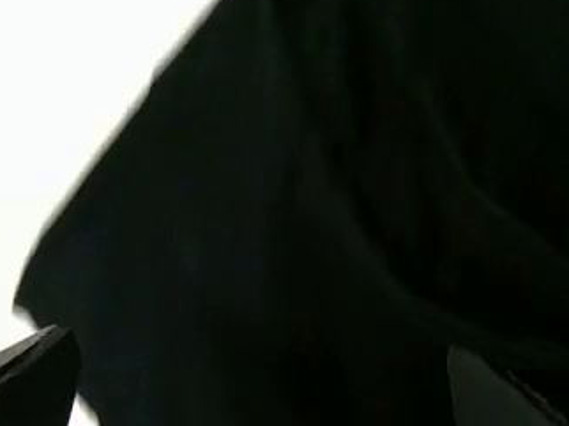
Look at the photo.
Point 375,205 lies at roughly 17 cm from the camera.
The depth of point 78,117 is 25 cm.
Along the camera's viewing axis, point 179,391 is 21 cm out.
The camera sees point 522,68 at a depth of 15 cm.
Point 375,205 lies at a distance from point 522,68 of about 4 cm.
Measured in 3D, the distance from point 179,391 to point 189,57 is 10 cm.
